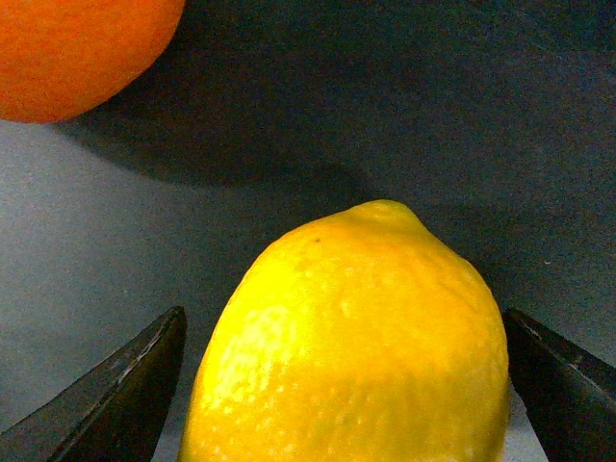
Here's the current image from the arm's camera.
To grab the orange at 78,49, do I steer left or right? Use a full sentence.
The orange at 78,49 is positioned to the gripper's left.

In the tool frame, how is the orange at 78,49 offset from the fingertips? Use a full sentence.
The fingertips will meet the orange at 78,49 after a gripper-frame move of 0.06 m left, 0.06 m up and 0.01 m forward.

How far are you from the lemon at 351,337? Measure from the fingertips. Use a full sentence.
The distance from the fingertips to the lemon at 351,337 is 0.04 m.

